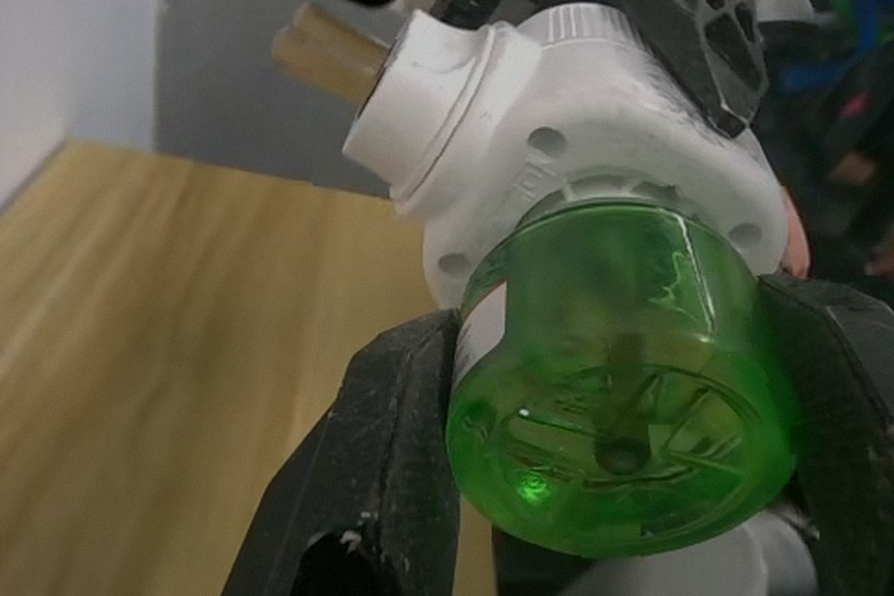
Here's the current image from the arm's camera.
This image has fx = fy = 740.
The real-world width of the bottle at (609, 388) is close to 4.0cm.
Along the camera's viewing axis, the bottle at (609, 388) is 8.3cm out.
